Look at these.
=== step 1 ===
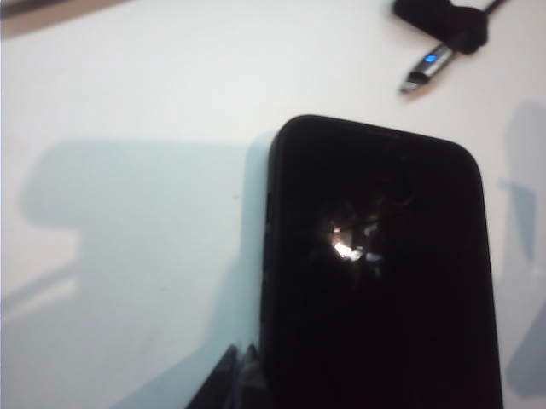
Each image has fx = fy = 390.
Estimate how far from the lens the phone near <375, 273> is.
0.118 meters
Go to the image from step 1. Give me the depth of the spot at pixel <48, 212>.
0.102 meters
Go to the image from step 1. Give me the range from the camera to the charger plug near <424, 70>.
0.153 meters
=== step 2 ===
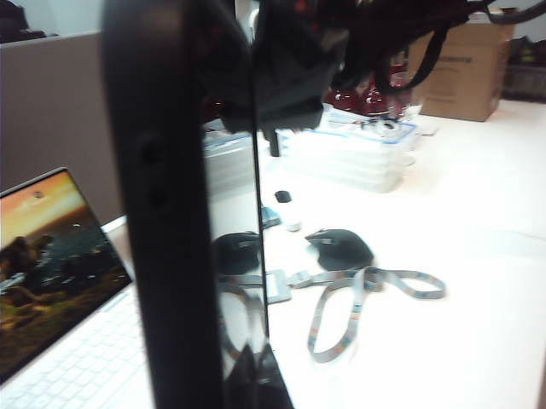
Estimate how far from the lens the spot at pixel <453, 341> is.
0.468 meters
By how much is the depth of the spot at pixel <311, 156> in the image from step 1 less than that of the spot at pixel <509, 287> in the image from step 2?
0.418 meters
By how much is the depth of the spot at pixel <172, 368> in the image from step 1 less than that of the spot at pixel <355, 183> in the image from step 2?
0.728 meters
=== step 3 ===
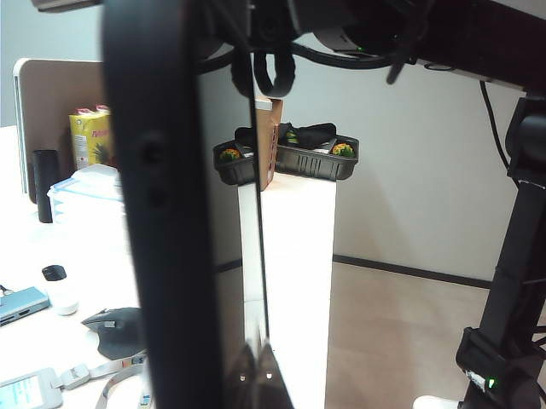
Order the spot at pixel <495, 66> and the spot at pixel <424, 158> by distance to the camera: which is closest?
The spot at pixel <495, 66>
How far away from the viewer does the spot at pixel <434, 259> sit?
2.275 meters
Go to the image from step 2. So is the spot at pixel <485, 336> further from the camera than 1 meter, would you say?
No
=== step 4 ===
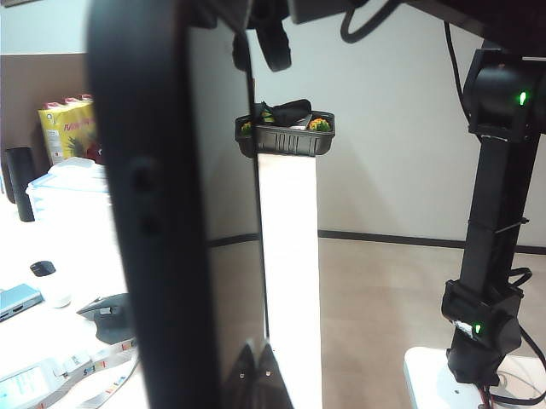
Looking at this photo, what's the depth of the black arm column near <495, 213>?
0.395 meters
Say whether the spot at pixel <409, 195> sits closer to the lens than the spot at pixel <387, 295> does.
No
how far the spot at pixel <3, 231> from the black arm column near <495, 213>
0.902 meters
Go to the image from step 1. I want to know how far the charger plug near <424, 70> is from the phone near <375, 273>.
0.086 meters
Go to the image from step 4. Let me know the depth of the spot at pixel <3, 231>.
0.812 meters
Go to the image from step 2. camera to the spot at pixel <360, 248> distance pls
0.596 meters
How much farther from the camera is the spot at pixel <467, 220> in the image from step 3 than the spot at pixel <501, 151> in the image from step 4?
1.793 meters
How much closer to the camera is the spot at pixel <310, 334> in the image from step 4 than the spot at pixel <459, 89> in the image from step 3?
1.388 meters
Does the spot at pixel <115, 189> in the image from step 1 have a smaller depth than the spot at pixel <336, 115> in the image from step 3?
Yes
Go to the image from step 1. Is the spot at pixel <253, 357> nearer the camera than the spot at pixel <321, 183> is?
Yes
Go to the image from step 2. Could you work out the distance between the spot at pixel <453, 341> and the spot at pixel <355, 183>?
0.424 meters
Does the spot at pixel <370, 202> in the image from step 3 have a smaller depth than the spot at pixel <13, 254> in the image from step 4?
No
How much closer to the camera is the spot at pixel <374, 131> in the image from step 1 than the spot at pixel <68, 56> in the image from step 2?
0.468 meters
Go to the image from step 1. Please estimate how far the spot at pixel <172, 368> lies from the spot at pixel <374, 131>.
0.094 meters
